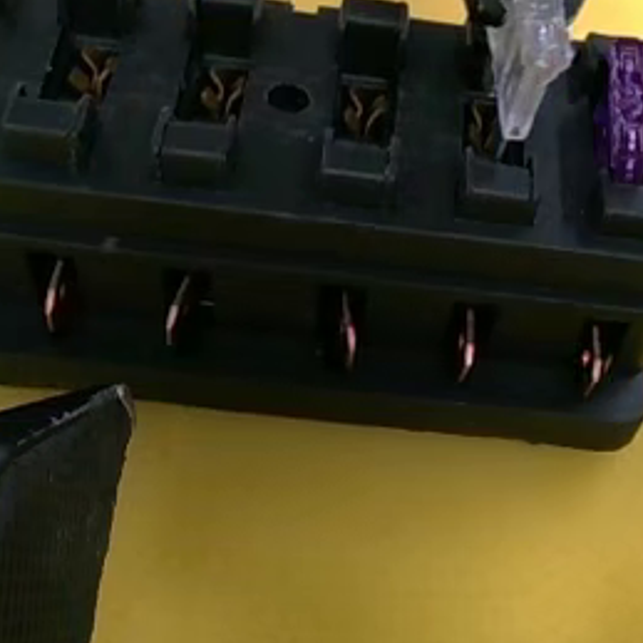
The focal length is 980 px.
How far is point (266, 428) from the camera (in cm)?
11.9
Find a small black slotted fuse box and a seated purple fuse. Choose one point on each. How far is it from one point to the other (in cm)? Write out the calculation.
Small black slotted fuse box: pixel (254, 222), depth ≈ 10.3 cm
Seated purple fuse: pixel (629, 117), depth ≈ 10.7 cm
Difference in the image plane ≈ 4.2 cm
Depth difference = 10.7 - 10.3 = 0.4 cm
Total distance = √(difference in the image plane² + depth difference²) = √(4.2² + 0.4²) = 4.2 cm
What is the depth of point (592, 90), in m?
0.12
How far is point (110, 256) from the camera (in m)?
0.11
